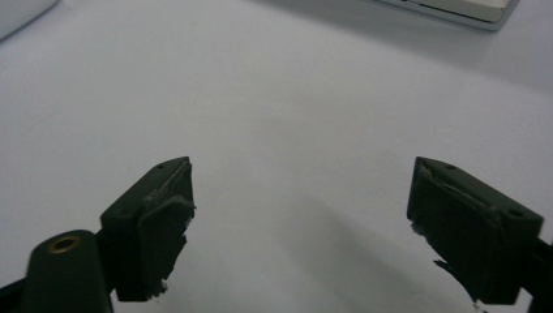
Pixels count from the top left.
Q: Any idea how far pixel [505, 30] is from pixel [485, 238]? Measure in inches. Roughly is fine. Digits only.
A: 8
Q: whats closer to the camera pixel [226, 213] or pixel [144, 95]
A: pixel [226, 213]
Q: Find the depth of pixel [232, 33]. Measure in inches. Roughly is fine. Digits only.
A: 9
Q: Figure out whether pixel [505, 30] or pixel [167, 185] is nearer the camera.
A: pixel [167, 185]
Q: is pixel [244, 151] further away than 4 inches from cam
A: Yep
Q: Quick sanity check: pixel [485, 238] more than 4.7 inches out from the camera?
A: Nope
